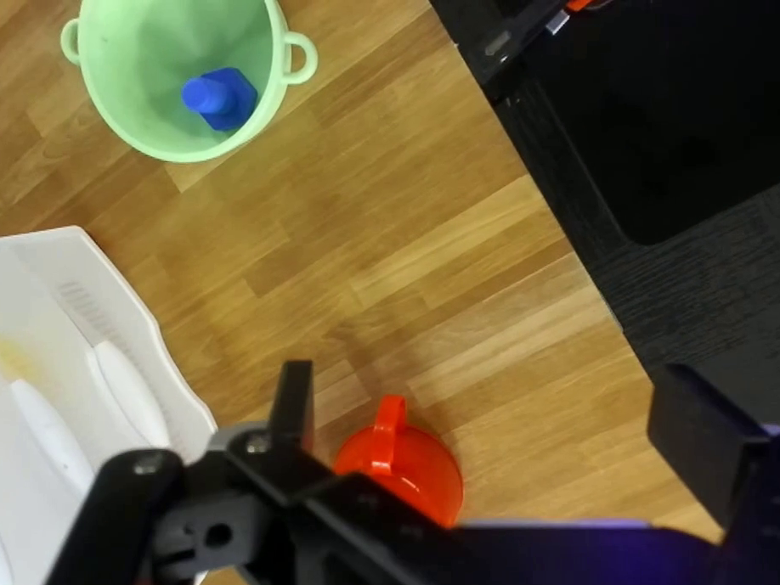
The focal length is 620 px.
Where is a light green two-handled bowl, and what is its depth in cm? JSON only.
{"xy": [149, 75], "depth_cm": 49.7}
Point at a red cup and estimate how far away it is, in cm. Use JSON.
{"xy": [412, 464], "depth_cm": 46.6}
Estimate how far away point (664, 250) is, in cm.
118.3
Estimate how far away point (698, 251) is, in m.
1.170
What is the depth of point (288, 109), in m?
0.495
